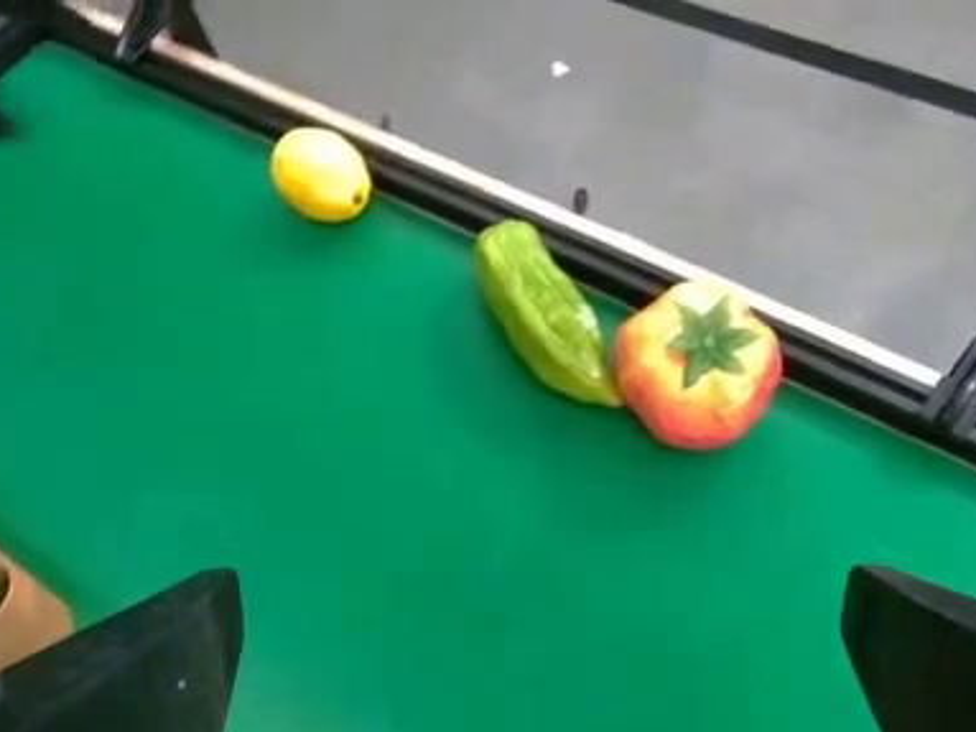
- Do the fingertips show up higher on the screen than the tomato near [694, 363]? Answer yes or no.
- no
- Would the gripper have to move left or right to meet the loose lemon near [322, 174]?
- left
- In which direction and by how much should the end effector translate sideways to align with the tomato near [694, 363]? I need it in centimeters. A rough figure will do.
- right by 9cm
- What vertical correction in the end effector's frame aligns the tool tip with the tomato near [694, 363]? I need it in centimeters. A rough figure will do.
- down by 4cm
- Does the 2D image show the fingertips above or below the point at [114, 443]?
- below
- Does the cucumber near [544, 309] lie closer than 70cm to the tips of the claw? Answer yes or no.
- yes
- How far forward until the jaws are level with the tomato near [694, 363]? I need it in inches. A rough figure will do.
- 11in
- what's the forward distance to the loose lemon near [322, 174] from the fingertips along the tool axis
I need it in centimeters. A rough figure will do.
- 43cm
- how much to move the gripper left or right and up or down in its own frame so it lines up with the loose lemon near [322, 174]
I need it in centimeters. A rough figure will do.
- left by 11cm / up by 4cm
